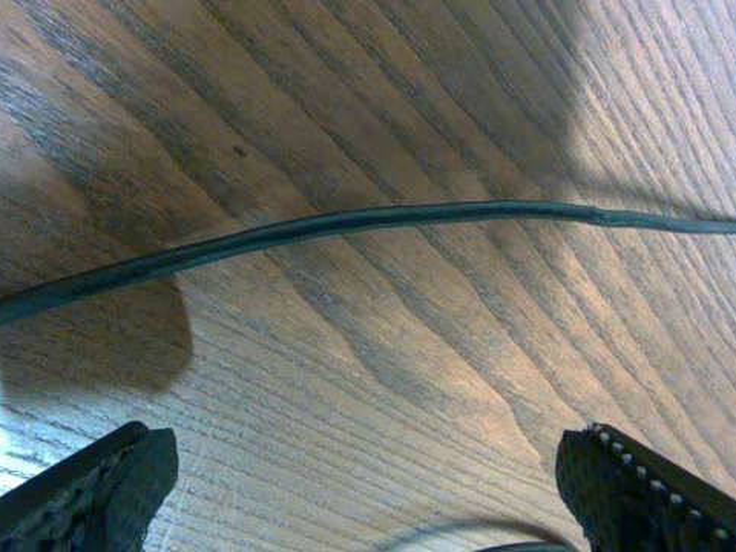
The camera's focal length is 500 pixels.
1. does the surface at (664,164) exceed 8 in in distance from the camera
no
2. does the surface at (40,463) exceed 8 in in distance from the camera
no
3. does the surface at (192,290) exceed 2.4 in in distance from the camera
yes
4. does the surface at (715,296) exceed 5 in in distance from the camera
yes
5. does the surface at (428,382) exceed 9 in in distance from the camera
no
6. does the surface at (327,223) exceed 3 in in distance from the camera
yes
